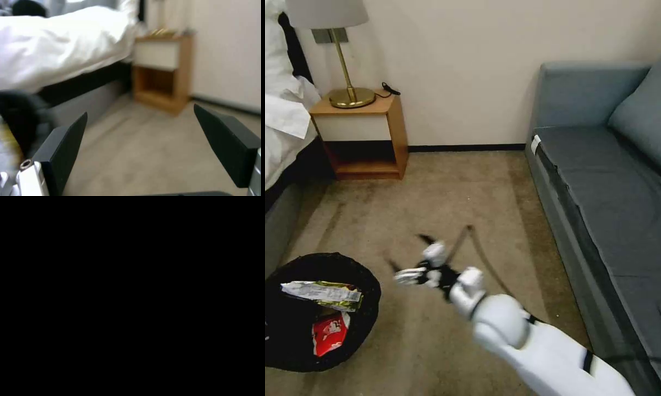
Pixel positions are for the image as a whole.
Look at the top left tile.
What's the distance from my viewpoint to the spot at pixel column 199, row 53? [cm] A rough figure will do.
approximately 110 cm
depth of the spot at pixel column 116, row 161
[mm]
approximately 701 mm
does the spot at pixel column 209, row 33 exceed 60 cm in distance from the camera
yes
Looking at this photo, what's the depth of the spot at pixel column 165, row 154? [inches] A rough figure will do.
approximately 28 in
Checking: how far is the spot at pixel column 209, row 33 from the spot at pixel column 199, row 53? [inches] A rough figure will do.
approximately 5 in
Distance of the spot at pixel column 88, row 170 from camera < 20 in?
no
